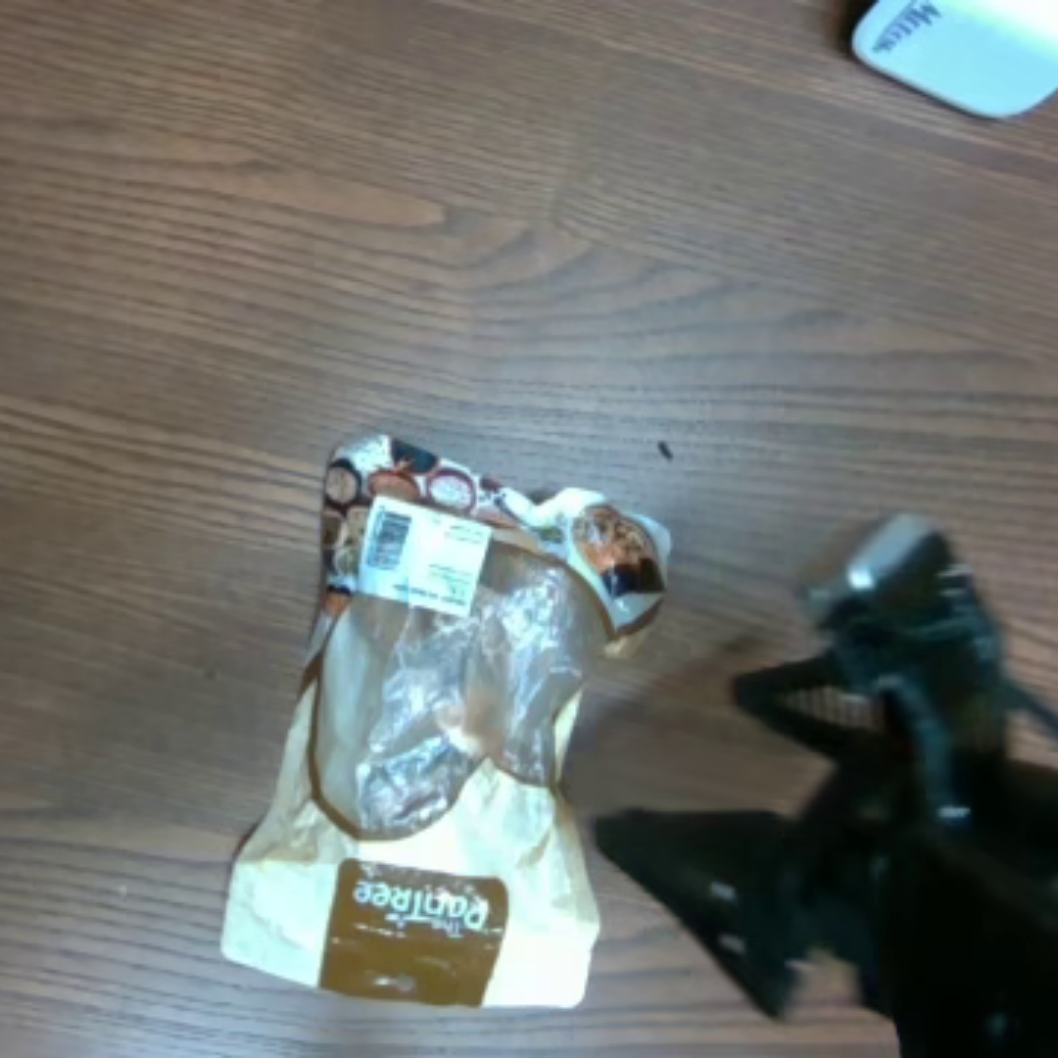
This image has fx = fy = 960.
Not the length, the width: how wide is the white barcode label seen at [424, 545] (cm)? 4.7
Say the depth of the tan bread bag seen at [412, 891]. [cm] 37.4
